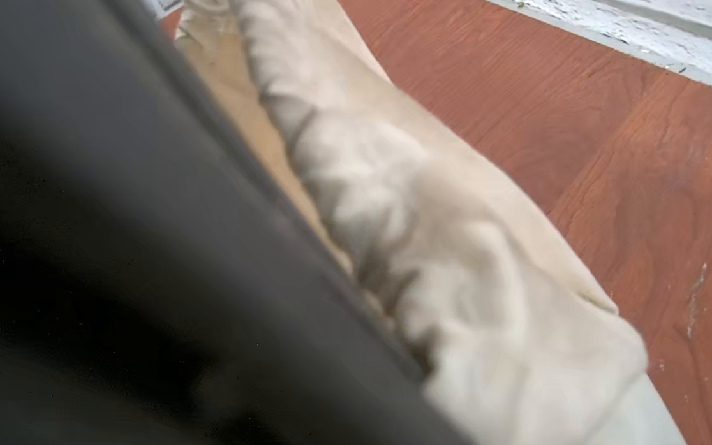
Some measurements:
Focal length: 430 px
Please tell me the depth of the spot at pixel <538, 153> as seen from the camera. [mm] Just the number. 358
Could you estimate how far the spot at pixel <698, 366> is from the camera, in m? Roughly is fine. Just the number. 0.26
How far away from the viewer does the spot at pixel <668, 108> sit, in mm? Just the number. 365
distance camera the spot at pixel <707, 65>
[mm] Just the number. 396
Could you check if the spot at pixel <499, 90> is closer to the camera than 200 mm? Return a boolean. false
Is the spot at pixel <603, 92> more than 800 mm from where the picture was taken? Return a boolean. false
